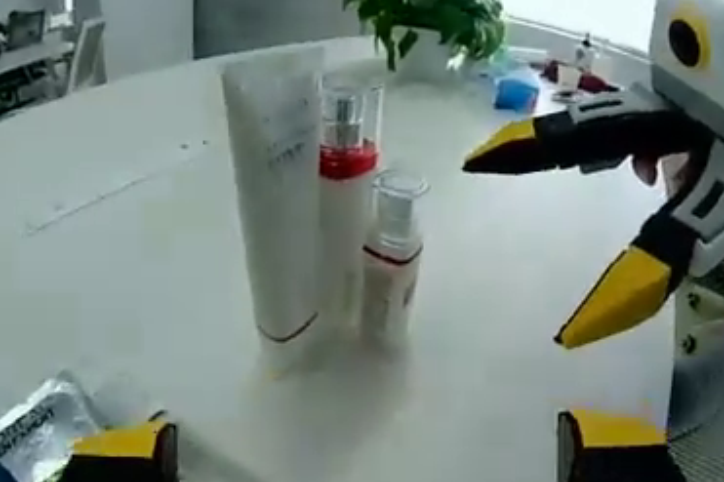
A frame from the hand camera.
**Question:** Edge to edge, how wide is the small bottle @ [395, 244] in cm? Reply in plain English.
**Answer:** My estimate is 3.0 centimeters.

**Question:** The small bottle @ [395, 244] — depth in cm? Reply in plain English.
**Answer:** The depth is 22.0 centimeters.

